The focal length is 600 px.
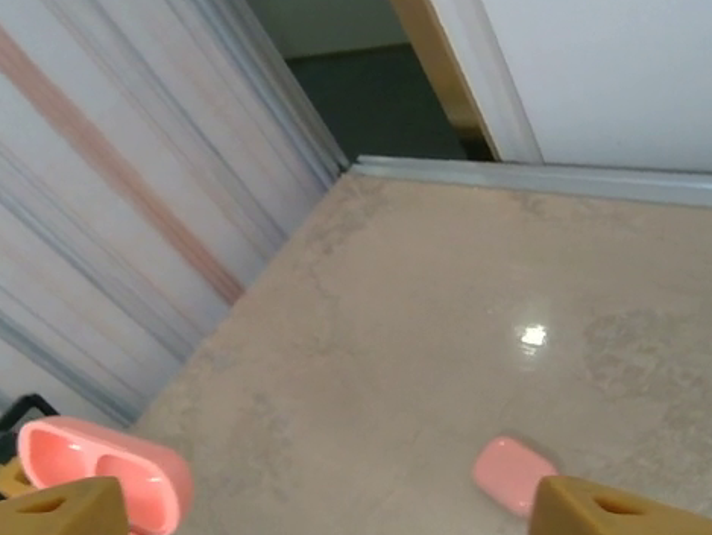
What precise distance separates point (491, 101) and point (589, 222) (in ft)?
0.760

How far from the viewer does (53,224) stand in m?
0.694

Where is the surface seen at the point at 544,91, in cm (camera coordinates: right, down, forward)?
(21.0, -19.6, 68.6)

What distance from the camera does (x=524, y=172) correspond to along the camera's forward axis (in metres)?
0.683

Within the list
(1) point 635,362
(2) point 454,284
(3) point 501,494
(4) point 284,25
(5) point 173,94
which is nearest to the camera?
(3) point 501,494

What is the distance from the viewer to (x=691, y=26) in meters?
0.528

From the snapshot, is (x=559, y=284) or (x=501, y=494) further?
(x=559, y=284)

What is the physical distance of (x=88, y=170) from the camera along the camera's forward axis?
71.1 centimetres

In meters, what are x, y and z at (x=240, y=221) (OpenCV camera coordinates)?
(-0.167, -0.066, 0.860)

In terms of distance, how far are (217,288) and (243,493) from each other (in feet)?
1.164

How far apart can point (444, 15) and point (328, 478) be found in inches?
20.09

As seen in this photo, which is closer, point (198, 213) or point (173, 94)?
point (173, 94)

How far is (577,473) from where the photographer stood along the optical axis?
0.429m

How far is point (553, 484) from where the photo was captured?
0.088 meters

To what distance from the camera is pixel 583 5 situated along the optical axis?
1.880 ft

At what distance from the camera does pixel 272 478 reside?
56.4cm

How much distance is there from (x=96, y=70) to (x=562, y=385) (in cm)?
61.1

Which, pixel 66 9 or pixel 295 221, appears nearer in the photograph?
pixel 66 9

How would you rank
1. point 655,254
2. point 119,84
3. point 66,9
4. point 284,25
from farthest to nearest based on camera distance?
1. point 284,25
2. point 119,84
3. point 66,9
4. point 655,254

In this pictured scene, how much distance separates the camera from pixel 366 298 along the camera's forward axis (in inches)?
26.48

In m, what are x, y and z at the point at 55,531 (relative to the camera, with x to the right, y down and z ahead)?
(-0.037, 0.033, 0.070)

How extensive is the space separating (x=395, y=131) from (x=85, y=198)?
6.639 feet

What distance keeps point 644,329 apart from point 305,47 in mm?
3498
